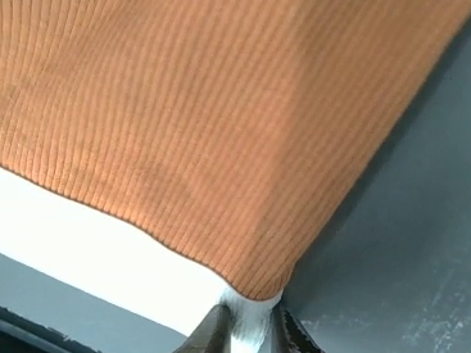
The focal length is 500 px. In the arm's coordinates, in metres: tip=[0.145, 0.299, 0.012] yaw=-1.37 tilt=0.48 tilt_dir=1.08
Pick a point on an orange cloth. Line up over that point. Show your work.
Orange cloth: at (203, 86)
Where the gripper would land: (251, 313)
Error right in the picture ≈ -0.009 m
Error up in the picture ≈ 0.067 m
Picture right, in the arm's axes = (cos(yaw), sin(yaw)) = (cos(-1.37), sin(-1.37)) = (0.199, -0.980)
Picture up, in the arm's axes = (-sin(yaw), cos(yaw)) = (0.980, 0.199)
Move = error right × picture right + error up × picture up = -0.009 × (0.199, -0.980) + 0.067 × (0.980, 0.199) = (0.064, 0.022) m
Target = tip + move = (0.145, 0.299) + (0.064, 0.022) = (0.209, 0.321) m
Distance to move = √(0.064² + 0.022²) = 0.068 m
Lined up before moving (within 0.02 m)? 0.068 ≥ 0.02, so no
